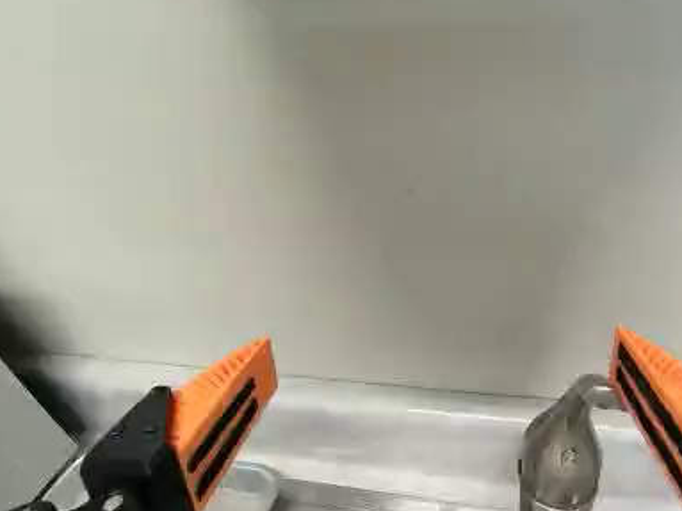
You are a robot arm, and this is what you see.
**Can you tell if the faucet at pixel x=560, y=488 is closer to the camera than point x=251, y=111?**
yes

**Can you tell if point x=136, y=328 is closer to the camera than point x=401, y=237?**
no

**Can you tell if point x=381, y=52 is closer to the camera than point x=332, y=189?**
yes

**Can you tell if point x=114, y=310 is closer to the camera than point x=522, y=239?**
no

